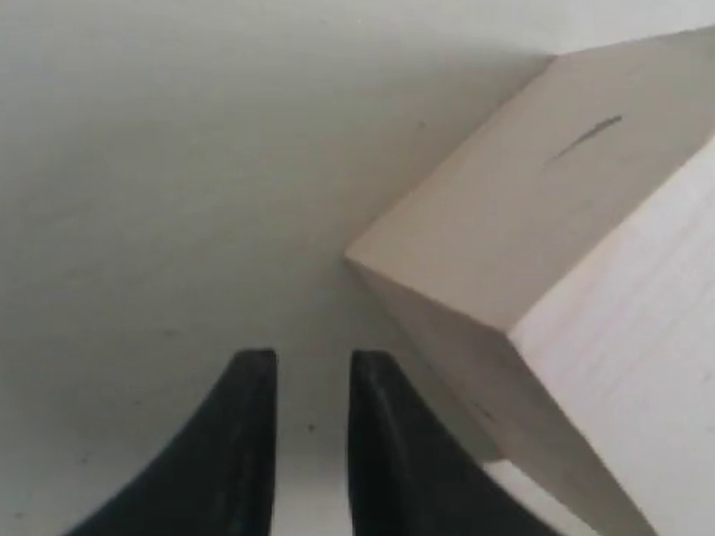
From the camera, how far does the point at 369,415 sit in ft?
0.32

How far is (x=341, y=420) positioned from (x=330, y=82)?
0.08m

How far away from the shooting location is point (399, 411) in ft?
0.32

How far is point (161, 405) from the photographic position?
172 millimetres

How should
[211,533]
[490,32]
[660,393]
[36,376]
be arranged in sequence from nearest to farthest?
[211,533], [660,393], [36,376], [490,32]

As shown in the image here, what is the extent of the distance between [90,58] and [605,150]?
0.350ft

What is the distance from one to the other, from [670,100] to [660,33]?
8.3cm

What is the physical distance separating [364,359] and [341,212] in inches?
2.79

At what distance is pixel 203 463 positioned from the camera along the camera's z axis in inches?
3.26

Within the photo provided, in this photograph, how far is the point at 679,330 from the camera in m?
0.12

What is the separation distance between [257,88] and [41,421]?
89 millimetres

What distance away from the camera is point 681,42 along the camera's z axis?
15.1 centimetres

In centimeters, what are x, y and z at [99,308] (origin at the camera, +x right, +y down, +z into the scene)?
(-5.8, 0.9, 16.3)

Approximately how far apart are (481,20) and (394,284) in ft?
0.25

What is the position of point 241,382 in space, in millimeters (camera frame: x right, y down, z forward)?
(-16, 16, 102)

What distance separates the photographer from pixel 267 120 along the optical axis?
17.0 centimetres

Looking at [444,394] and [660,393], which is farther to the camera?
[444,394]

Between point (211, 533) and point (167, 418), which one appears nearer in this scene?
point (211, 533)

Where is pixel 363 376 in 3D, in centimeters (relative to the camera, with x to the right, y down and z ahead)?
(0.1, 1.5, 10.7)

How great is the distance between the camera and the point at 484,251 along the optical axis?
13.3 cm

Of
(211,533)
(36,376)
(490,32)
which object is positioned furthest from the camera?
(490,32)

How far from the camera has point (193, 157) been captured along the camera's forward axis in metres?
0.17

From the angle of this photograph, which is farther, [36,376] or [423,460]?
[36,376]
